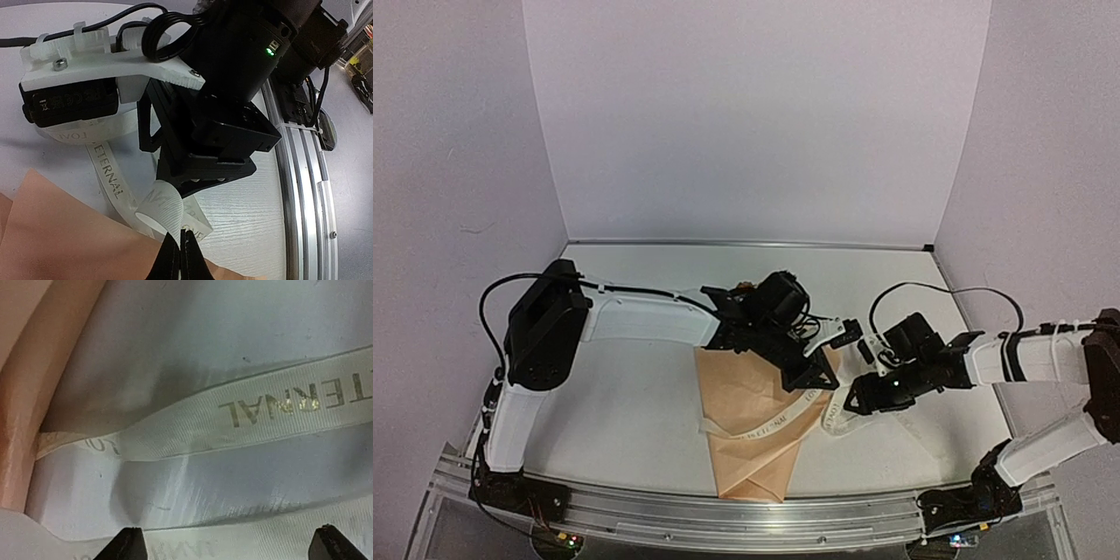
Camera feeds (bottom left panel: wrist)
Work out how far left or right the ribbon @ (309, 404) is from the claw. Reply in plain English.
I'd say 2.6 centimeters right.

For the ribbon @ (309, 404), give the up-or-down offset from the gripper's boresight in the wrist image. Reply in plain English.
Jog 3.3 centimeters up.

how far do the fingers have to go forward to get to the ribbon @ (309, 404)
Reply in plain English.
3.1 centimeters.

